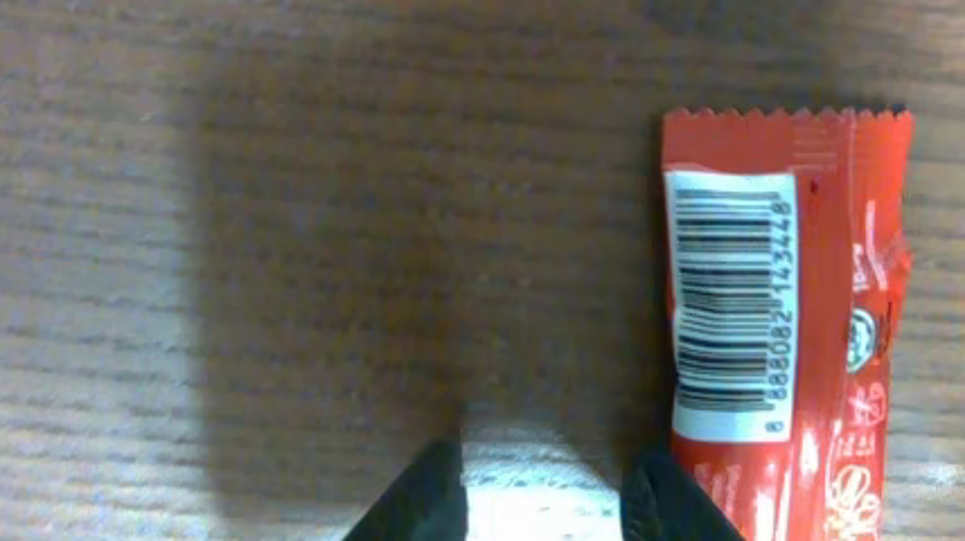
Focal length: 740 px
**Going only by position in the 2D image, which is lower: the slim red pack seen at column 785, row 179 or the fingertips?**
the fingertips

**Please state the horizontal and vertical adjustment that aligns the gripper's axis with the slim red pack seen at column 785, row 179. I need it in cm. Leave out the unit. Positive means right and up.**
3.0, 3.9

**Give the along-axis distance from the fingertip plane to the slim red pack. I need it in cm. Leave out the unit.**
0.9

